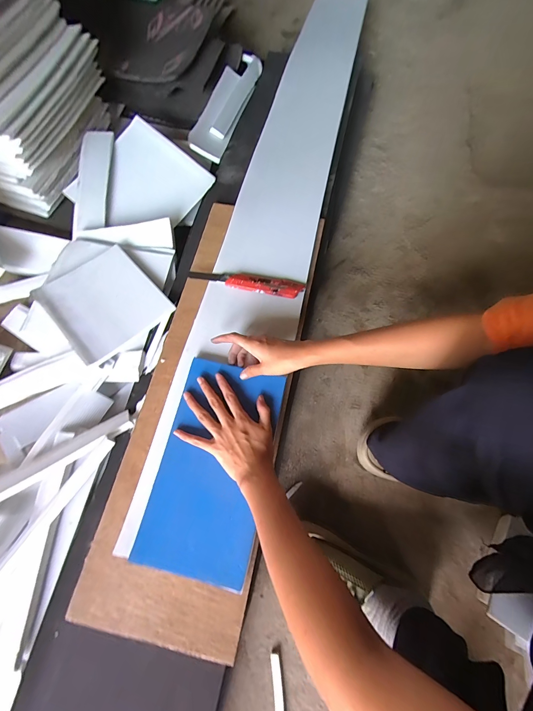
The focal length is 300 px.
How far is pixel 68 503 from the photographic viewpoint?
17.20 inches

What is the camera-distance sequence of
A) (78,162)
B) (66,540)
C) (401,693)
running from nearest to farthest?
(401,693)
(66,540)
(78,162)

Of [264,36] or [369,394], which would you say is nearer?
[369,394]

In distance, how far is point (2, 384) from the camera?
54.7 centimetres

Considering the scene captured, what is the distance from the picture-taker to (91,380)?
51.2 cm

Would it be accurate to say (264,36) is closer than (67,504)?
No

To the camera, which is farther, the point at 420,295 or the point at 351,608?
the point at 420,295

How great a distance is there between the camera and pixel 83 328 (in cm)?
50.6

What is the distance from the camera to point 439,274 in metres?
0.67

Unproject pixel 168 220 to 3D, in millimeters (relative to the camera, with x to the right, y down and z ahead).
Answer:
(-183, -253, 567)

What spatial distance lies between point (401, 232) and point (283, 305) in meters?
0.37

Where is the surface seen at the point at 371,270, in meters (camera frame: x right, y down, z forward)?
(0.226, -0.182, 0.649)

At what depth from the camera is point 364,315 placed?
0.61 m

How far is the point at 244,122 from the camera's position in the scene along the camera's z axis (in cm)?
68.6

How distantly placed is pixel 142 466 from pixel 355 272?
0.55 meters

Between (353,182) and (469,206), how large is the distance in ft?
0.91

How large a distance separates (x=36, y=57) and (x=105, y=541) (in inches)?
33.03

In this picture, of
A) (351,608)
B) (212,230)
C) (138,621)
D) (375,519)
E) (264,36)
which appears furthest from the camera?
(264,36)

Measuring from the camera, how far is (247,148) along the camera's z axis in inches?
26.55

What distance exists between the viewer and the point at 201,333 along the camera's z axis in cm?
50.4

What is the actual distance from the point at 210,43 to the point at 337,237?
62.0 centimetres

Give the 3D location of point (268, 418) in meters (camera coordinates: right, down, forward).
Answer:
(0.003, 0.090, 0.434)

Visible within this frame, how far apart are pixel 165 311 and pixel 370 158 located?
0.64m
